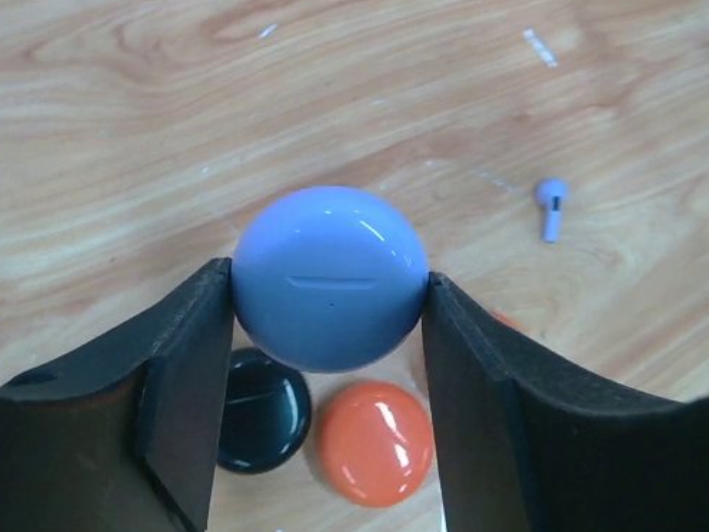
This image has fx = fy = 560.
Would pushing the lilac disc away from the lilac earbud at (x=553, y=189) send it rightward in this image? Return JSON.
=> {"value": "no"}
Reading the image from right to left, which do you come to first, the lilac earbud at (x=553, y=189) or the lilac disc? Return JSON.
=> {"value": "the lilac earbud"}
Assuming the lilac earbud at (x=553, y=189) and the lilac disc were identical in real size, which would cover more pixels, the lilac earbud at (x=553, y=189) or the lilac disc? Return JSON.
=> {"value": "the lilac disc"}
